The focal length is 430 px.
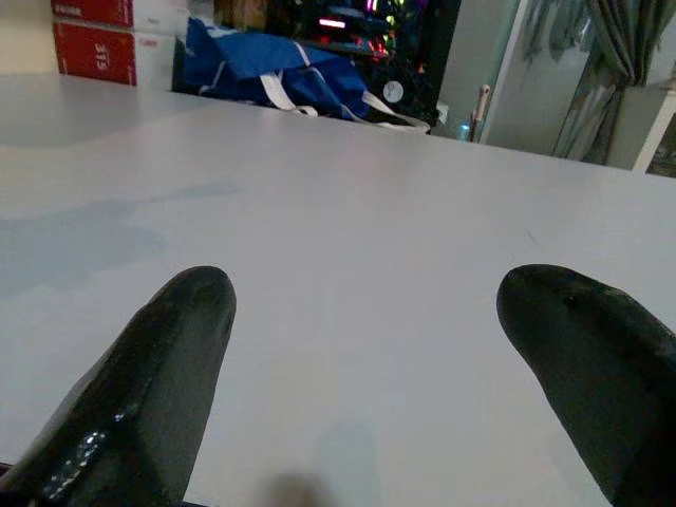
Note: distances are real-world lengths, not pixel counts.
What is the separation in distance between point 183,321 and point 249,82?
84.5cm

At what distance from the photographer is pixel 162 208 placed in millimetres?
315

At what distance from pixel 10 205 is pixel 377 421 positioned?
284mm

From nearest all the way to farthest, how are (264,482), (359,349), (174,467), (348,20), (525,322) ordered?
(174,467)
(525,322)
(264,482)
(359,349)
(348,20)

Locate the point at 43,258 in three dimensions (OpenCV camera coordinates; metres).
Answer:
(-0.167, 0.004, 0.238)

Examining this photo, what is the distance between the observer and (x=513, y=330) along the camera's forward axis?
0.327ft

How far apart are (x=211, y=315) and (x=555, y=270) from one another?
0.073m

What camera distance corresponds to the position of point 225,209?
32.8cm

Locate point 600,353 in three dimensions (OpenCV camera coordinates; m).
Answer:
(0.044, 0.017, 0.072)

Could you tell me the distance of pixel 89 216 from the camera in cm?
28.9

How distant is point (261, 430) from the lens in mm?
160

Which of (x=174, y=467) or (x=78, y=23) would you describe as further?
(x=78, y=23)

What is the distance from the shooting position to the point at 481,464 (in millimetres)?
156

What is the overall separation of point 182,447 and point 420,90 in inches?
44.78

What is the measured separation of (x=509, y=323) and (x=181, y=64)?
973 millimetres

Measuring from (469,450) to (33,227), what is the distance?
27.9 cm

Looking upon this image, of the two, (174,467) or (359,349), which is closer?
(174,467)

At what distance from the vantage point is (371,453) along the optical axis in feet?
0.512

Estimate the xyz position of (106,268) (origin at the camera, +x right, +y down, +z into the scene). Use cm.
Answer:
(-13.1, 1.0, 23.7)

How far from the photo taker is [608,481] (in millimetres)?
73

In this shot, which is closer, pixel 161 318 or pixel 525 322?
pixel 161 318

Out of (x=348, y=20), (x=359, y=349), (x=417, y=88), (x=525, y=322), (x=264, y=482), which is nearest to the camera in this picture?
(x=525, y=322)

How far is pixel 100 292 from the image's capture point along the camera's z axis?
8.59 inches
